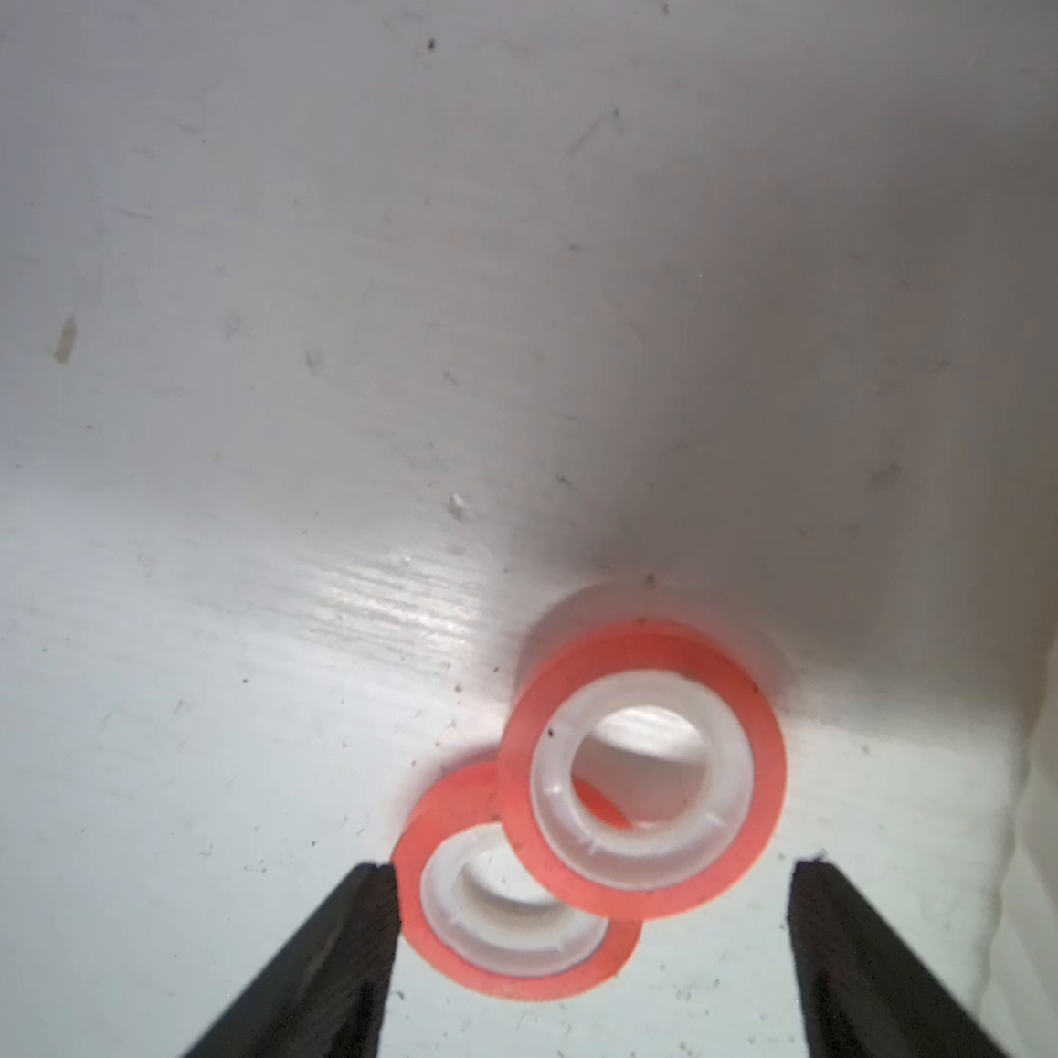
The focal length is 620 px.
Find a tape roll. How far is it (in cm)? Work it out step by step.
Location: (515, 949)
Edges: (412, 810), (579, 993)
Span in the image = sqrt((579 - 412)^2 + (993 - 810)^2) = 248 px
Actual span: about 5.5 cm
Depth = focal length * actual span / span in the image = 620 * 5.5 / 248 = 13.8 cm
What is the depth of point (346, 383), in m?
0.101
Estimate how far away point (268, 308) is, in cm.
9.8
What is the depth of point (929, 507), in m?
0.101
